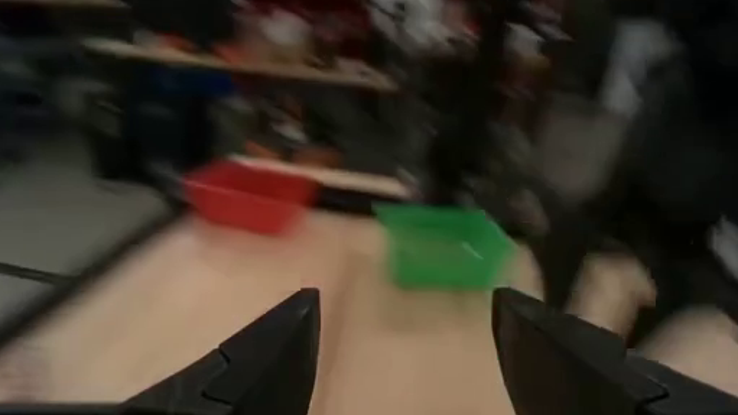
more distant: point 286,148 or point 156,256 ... point 286,148
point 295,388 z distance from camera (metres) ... 0.08
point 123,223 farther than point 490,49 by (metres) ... 1.70
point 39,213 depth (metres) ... 2.27
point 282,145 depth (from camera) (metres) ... 2.46
